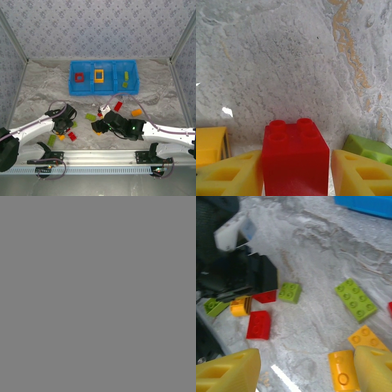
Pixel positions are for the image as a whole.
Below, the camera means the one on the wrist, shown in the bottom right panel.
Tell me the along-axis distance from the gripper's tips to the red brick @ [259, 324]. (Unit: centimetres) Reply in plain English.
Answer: The forward distance from the fingertips along the tool axis to the red brick @ [259, 324] is 15.3 centimetres.
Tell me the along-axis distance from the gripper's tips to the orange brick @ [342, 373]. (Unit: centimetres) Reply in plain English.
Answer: The forward distance from the fingertips along the tool axis to the orange brick @ [342, 373] is 6.1 centimetres.
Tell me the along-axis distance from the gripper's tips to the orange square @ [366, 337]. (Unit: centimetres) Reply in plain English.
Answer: The forward distance from the fingertips along the tool axis to the orange square @ [366, 337] is 9.3 centimetres.
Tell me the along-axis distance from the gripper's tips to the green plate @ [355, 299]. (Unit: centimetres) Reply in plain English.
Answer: The forward distance from the fingertips along the tool axis to the green plate @ [355, 299] is 13.8 centimetres.
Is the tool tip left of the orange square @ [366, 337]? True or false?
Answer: True
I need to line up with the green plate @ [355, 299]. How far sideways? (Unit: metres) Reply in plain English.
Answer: Compared with the fingertips, the green plate @ [355, 299] sits off to the side by 0.073 metres right.
